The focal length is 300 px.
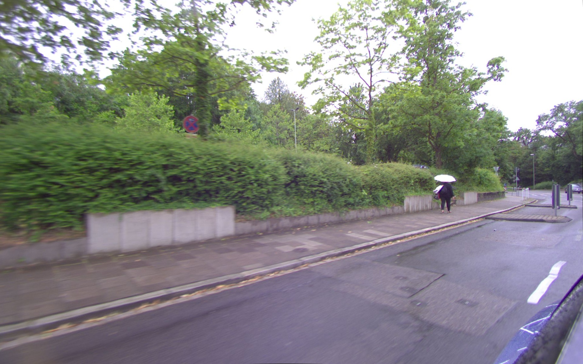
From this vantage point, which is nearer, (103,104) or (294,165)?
(294,165)

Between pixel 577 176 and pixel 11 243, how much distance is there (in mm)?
100542

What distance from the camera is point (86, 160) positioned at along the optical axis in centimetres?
539

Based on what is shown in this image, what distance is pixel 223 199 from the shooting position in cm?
740

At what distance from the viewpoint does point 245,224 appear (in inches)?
295

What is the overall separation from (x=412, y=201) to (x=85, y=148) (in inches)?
484

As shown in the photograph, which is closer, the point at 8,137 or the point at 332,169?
the point at 8,137

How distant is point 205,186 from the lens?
22.8 ft

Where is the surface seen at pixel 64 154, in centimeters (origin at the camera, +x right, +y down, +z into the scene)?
(-382, -40, 517)

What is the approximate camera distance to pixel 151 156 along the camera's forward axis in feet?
20.4

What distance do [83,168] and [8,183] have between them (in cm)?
102

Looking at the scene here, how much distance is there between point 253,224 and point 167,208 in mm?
2223

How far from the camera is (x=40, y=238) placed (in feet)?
16.1

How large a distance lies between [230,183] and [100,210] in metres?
2.91

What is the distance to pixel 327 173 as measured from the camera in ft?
32.6

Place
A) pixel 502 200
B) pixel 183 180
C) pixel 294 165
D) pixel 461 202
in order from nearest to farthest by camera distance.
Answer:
pixel 183 180, pixel 294 165, pixel 461 202, pixel 502 200

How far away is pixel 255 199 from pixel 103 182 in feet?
11.7

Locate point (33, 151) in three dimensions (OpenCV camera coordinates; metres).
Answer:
(-4.17, -0.42, 4.95)

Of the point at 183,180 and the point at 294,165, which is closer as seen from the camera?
the point at 183,180

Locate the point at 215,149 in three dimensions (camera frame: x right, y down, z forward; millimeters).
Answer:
(-1755, -686, 7314)

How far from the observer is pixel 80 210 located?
212 inches

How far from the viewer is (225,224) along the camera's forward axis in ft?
23.4

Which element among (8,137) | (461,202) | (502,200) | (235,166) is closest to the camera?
(8,137)
